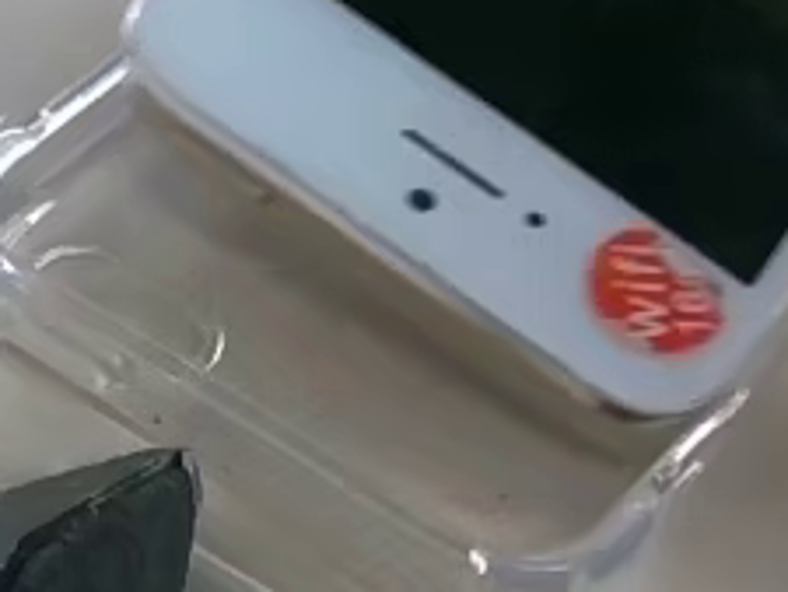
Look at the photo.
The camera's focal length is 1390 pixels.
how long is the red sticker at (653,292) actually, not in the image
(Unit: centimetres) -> Looks like 1.2 centimetres.
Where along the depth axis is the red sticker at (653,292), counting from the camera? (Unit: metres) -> Looks like 0.111 metres.
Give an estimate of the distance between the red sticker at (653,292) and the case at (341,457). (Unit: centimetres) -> Around 2.8 centimetres, point to point.
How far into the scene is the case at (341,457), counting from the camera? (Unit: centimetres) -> That's 11.0 centimetres.
